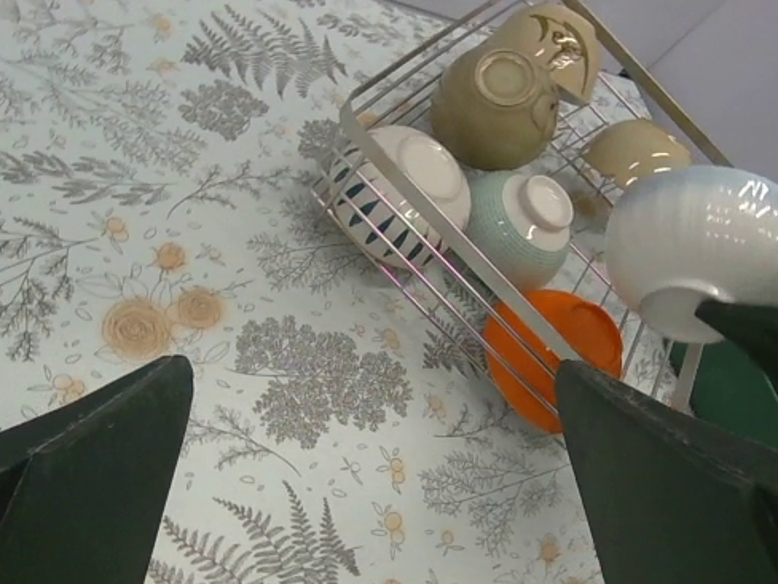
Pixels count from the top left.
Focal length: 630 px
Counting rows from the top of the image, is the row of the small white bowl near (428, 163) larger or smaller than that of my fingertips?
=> Smaller
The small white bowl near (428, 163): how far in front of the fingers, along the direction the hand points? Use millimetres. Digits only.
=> 276
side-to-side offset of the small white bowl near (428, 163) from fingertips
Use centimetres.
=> right: 3.5
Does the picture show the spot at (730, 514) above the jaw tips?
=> Nope
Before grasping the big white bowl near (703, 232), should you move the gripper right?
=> Yep
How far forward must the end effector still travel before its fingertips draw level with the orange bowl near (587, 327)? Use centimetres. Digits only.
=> 19.5
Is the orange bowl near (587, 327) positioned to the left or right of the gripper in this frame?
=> right
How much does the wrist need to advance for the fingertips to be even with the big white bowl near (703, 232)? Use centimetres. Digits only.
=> 16.0
